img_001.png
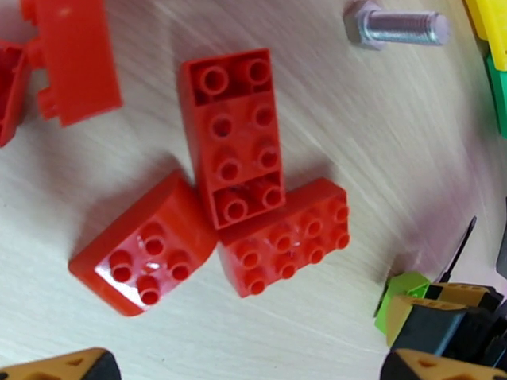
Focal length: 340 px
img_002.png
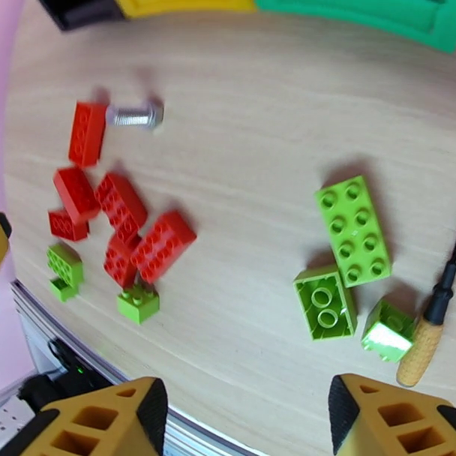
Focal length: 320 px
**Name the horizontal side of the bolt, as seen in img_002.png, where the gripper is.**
right

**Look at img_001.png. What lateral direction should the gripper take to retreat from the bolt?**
left

